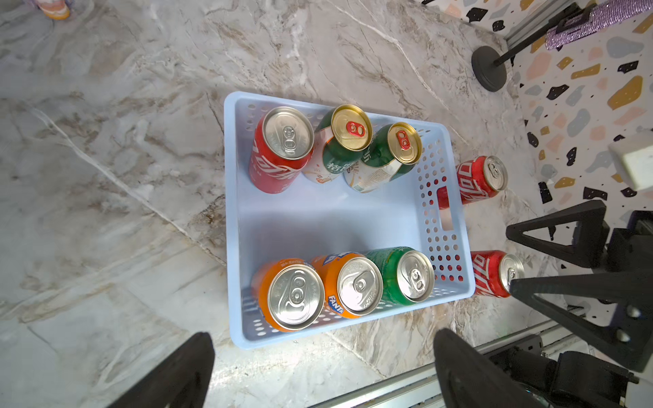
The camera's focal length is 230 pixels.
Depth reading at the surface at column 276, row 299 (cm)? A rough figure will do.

Approx. 20 centimeters.

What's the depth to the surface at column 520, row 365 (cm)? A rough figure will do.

Approx. 42 centimeters.

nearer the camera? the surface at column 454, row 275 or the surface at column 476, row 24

The surface at column 454, row 275.

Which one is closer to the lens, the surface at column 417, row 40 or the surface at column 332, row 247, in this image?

The surface at column 332, row 247.

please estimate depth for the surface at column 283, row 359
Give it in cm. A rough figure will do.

Approx. 30 centimeters.

